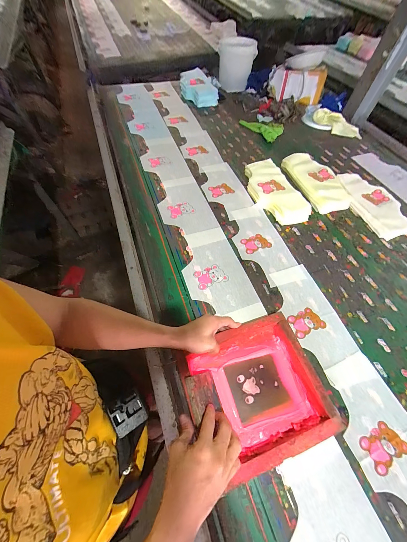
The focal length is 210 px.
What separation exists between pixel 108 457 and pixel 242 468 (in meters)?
0.224

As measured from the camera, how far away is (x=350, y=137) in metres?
1.020

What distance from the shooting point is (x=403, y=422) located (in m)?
0.432

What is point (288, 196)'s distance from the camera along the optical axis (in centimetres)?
72.1

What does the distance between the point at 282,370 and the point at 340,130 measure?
1.166 m

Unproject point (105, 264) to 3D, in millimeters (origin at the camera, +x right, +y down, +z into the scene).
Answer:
(-788, -49, 1719)

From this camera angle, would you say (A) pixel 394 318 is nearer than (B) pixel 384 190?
Yes

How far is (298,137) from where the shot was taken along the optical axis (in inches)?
39.69

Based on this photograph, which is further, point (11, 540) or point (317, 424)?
point (317, 424)

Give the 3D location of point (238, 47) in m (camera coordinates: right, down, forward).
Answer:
(0.179, -1.143, 1.091)

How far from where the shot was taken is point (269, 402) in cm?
44.4

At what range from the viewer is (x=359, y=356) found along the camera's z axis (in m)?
0.495

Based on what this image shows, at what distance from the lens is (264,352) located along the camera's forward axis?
0.493 m

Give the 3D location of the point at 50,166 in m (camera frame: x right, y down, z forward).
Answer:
(-1.478, -1.012, 2.061)

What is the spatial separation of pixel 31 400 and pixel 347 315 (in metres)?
0.643

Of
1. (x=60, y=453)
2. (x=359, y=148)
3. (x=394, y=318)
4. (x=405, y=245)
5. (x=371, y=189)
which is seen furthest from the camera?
(x=359, y=148)

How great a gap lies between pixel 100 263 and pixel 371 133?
1887mm

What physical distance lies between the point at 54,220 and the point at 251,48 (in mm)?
1609

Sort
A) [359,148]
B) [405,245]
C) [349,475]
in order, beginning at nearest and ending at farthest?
[349,475] < [405,245] < [359,148]

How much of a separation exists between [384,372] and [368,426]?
126 millimetres

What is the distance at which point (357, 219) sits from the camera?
73.3 cm

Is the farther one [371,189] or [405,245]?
[371,189]

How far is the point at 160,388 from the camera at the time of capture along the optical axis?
1.520ft
